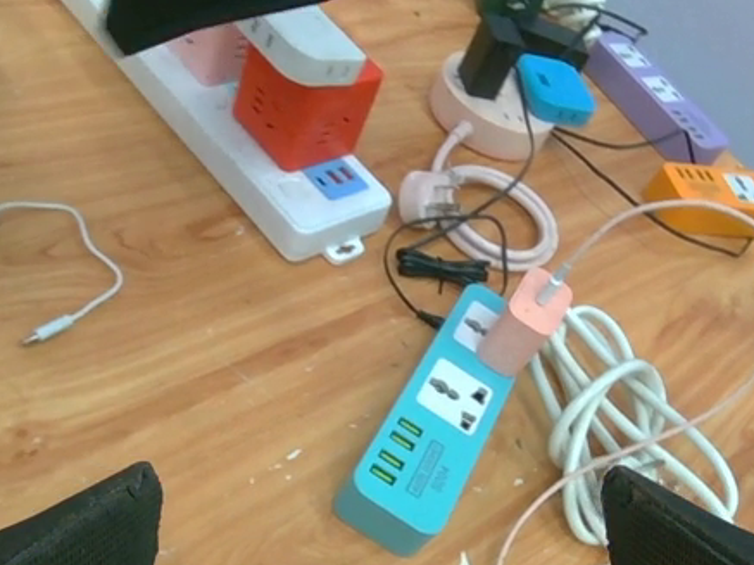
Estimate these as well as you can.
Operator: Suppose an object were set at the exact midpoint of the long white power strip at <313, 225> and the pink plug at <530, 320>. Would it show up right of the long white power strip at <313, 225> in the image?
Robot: yes
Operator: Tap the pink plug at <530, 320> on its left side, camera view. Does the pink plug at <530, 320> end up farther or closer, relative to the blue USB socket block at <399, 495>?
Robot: farther
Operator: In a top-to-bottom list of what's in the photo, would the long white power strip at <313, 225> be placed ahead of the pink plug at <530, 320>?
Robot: yes
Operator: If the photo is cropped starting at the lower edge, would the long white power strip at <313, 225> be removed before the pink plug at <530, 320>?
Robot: no
